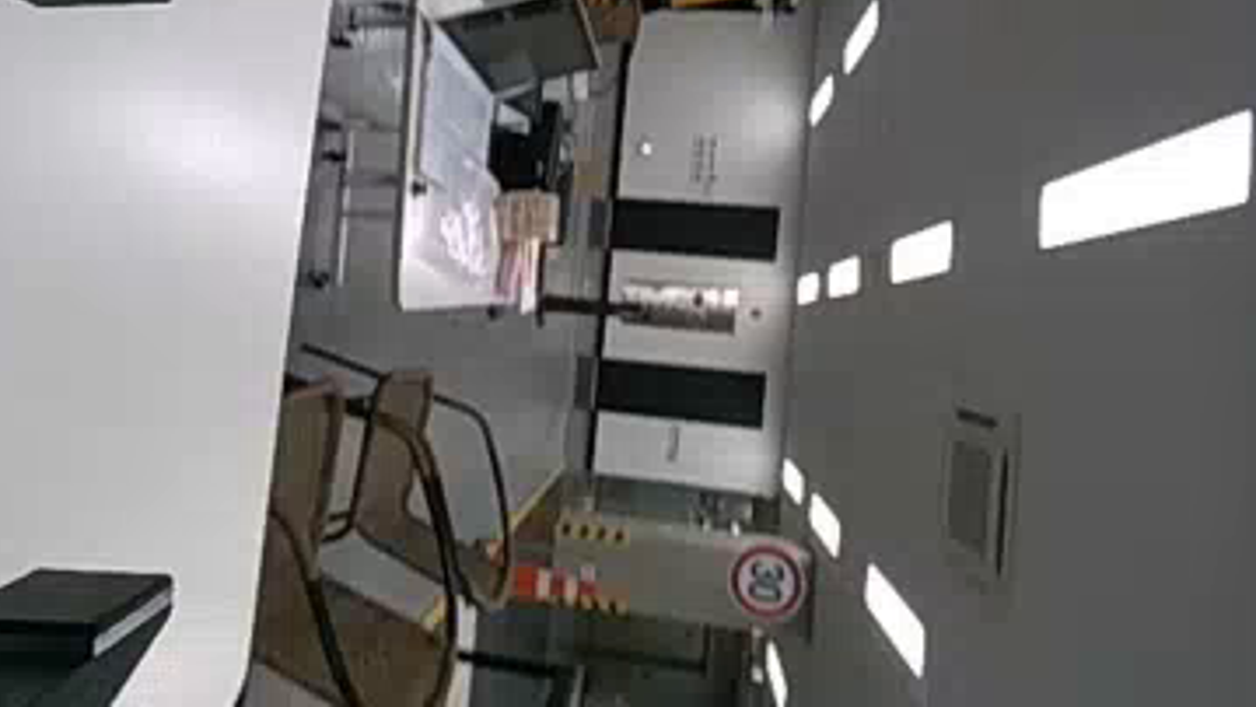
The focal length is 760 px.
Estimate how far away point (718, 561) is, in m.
7.615
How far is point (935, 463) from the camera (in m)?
4.428
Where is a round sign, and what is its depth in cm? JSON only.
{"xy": [764, 568], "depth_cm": 449.9}
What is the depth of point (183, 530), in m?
0.509
